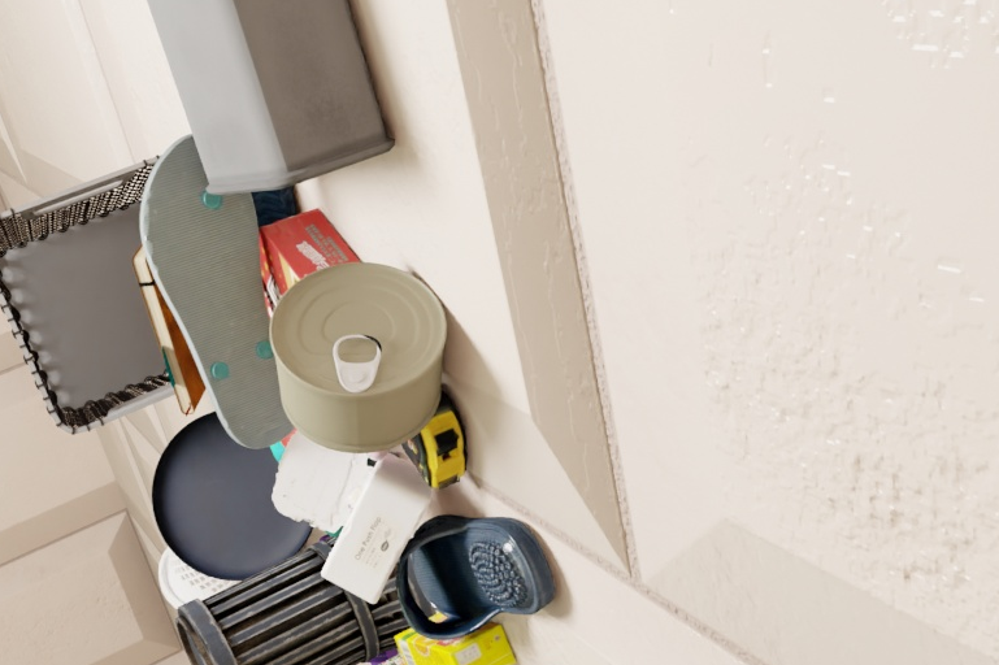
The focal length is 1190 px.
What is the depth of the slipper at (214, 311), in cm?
100.6
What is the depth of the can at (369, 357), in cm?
88.7
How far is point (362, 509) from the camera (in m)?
0.964
